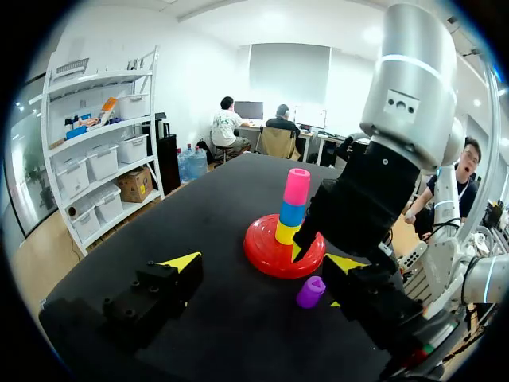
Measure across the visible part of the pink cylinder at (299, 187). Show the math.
Physical size ≈ 3.7 cm
Opposite edges: (286, 185), (308, 189)
Apparent size = √((308 - 286)² + (189 - 185)²) = 22 px
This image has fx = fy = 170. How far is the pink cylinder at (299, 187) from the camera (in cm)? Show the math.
Depth = focal length × physical size / apparent size = 170 × 3.7 / 22 = 28.6 cm
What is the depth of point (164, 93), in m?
1.572
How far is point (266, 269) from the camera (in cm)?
27.5
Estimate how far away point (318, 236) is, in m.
0.341
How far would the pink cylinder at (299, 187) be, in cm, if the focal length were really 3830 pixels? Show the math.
Depth = focal length × physical size / apparent size = 3830 × 3.7 / 22 = 644.1 cm
